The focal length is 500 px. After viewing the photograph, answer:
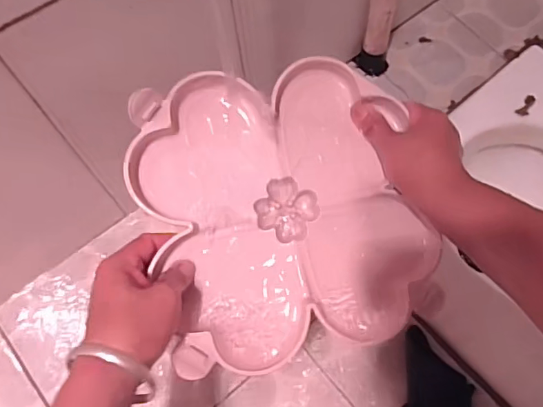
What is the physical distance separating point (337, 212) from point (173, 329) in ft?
0.577

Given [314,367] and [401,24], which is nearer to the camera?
[314,367]

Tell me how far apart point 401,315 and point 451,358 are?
16.2 cm

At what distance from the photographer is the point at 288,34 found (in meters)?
0.568

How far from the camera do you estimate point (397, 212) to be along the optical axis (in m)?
0.446

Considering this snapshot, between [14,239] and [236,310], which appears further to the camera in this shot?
[14,239]

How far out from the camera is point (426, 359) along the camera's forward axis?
0.531 metres

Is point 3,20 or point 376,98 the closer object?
point 3,20

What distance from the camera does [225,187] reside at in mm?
433

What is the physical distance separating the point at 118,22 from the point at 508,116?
0.515 m

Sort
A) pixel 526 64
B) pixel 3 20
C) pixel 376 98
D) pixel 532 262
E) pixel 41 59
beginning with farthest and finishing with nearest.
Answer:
pixel 526 64, pixel 376 98, pixel 41 59, pixel 3 20, pixel 532 262

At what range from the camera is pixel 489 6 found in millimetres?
727

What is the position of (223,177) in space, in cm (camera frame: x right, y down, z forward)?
(-4.1, -2.2, 43.4)

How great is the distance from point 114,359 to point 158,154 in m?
0.175

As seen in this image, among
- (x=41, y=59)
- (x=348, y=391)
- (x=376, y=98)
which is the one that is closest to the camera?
(x=41, y=59)

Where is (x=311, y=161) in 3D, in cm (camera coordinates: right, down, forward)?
(3.6, -3.8, 44.9)

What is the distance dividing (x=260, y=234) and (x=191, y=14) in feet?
0.694

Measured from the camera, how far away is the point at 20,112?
417 millimetres

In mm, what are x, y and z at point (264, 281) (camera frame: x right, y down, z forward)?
(-6, 66, 425)

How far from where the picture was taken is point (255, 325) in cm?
42.0

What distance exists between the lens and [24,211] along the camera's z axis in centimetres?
52.6

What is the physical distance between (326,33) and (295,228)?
0.296m

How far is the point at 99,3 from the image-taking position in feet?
1.289
